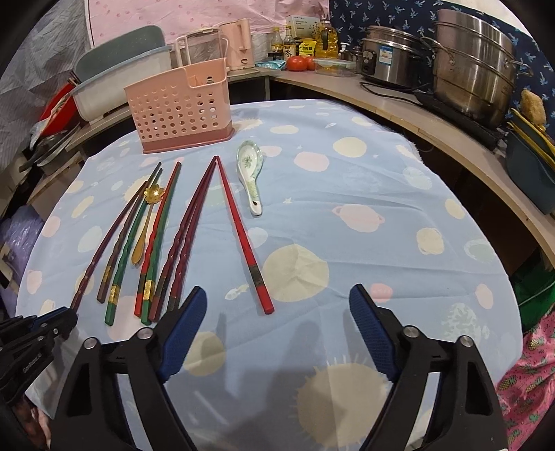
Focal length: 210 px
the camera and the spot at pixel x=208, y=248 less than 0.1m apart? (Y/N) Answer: N.
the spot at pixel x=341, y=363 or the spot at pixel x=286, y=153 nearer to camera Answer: spot at pixel x=341, y=363
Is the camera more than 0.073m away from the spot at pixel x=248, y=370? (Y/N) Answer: Y.
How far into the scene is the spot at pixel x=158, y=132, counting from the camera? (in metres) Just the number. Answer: 0.310
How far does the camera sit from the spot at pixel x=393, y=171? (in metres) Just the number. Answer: 0.259
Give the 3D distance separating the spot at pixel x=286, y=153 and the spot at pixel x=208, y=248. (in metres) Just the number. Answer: 0.180
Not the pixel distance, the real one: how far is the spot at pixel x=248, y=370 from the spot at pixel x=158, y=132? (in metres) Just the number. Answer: 0.384
